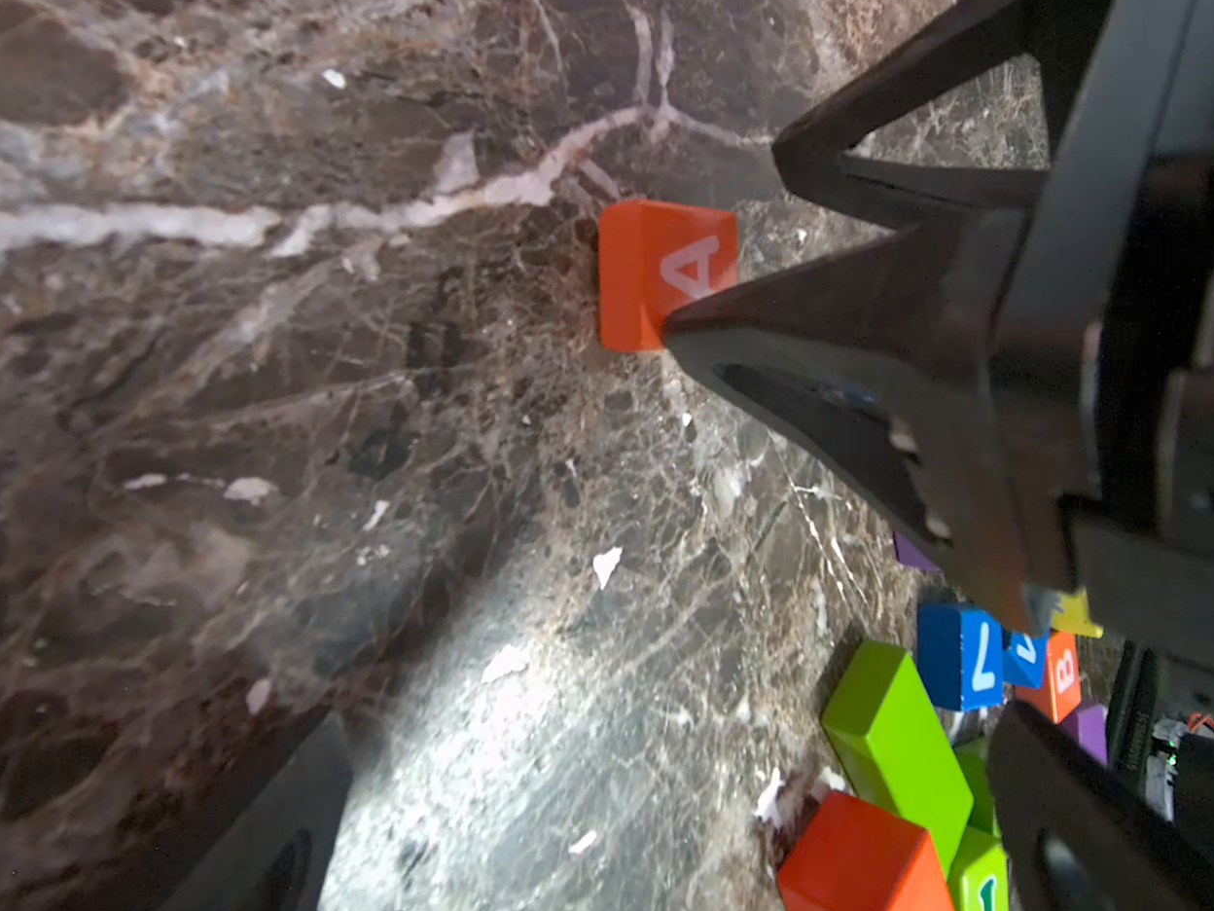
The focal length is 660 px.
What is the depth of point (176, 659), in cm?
9.3
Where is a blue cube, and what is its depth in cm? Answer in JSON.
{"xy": [1016, 669], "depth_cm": 23.5}
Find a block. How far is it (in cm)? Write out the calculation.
Position in the image: (665, 247)
Edges: (599, 275), (736, 275)
Span in pixels = 736 - 599 = 137 px
True span ≈ 3.1 cm
Depth = focal length × true span / span in pixels = 660 × 3.1 / 137 = 14.9 cm
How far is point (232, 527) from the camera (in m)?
0.10
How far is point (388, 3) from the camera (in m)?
0.12
